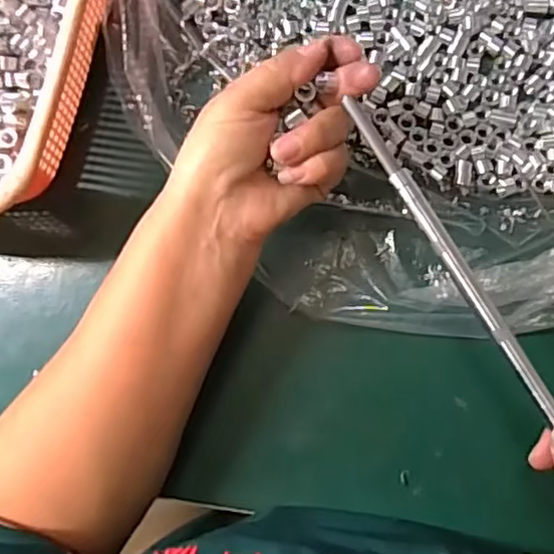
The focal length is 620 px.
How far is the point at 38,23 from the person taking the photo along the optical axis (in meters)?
0.410

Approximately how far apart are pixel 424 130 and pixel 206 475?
0.257m

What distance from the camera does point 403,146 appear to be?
1.290ft

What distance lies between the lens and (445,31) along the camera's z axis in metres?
0.398

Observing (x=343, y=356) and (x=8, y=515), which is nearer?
(x=8, y=515)

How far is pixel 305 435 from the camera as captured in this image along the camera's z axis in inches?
15.60

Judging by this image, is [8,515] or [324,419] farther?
[324,419]

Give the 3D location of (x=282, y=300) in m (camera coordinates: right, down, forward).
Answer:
(0.007, 0.013, 0.398)

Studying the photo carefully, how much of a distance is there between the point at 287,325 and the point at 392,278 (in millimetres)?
73

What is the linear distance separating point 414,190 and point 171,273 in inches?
5.31

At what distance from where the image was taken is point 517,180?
0.385 metres

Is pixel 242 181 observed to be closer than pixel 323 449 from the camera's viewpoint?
Yes

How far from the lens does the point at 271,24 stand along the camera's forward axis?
0.413 metres

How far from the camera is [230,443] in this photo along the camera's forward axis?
40.1 centimetres

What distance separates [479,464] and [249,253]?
0.193 metres

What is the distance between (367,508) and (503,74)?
29.1 centimetres

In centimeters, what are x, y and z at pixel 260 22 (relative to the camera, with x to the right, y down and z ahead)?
(-0.8, -17.4, 41.4)

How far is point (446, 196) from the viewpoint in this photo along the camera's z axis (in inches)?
15.53

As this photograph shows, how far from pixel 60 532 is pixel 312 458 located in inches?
5.58

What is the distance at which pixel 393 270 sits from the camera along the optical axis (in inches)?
15.59

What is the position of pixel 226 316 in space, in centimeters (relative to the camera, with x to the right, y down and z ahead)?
(-2.5, 2.0, 35.6)
